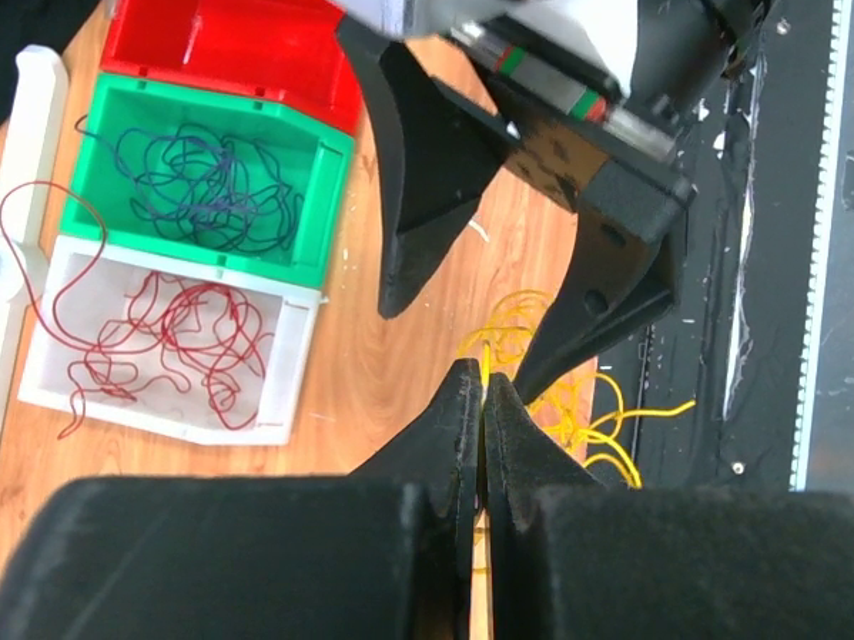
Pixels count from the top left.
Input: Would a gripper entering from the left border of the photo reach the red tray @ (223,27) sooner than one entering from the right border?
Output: yes
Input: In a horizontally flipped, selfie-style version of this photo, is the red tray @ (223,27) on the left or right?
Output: right
